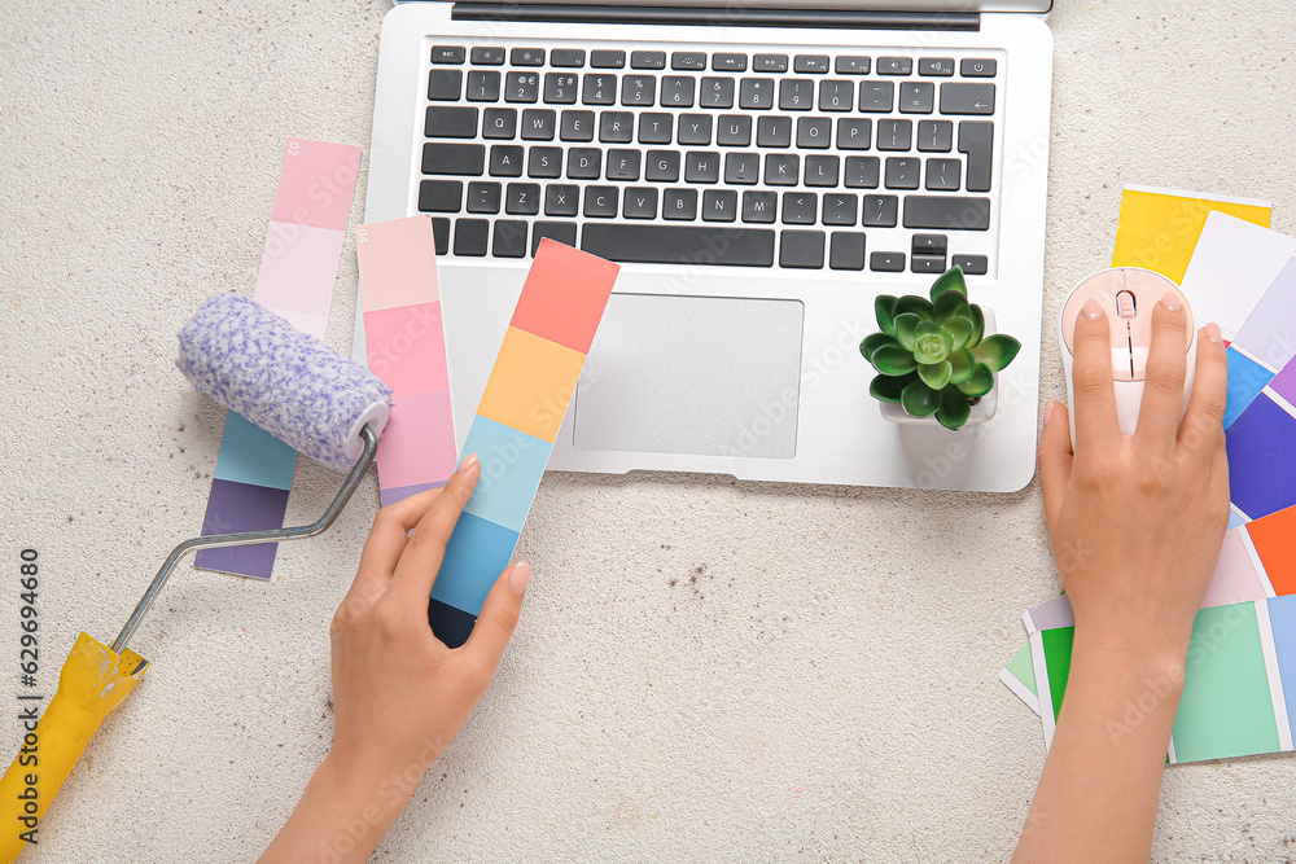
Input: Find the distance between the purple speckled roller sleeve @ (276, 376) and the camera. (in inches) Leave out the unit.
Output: 17.8
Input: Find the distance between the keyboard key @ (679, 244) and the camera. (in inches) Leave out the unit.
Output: 18.4
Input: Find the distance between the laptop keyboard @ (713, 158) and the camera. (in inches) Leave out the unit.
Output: 18.5
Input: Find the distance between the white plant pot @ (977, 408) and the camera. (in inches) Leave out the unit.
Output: 17.3
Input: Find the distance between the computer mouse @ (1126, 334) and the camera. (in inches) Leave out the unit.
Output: 17.4
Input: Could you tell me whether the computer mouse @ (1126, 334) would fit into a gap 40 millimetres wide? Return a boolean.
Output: false
